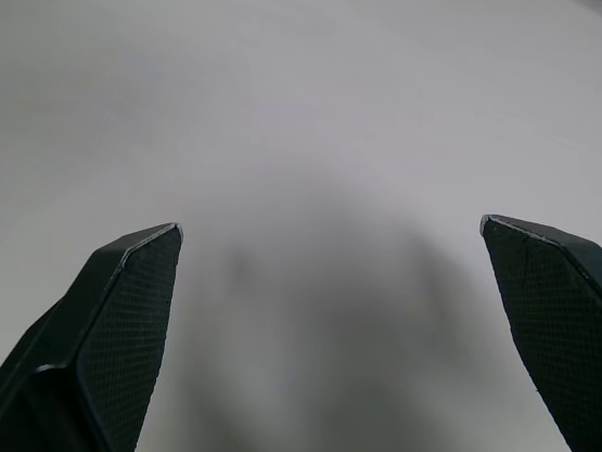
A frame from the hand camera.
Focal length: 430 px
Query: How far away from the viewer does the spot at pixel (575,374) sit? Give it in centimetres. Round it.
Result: 7
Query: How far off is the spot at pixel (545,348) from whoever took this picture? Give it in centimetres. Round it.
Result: 8
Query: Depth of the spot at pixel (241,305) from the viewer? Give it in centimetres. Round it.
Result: 12
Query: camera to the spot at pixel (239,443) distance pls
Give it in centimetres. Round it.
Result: 10
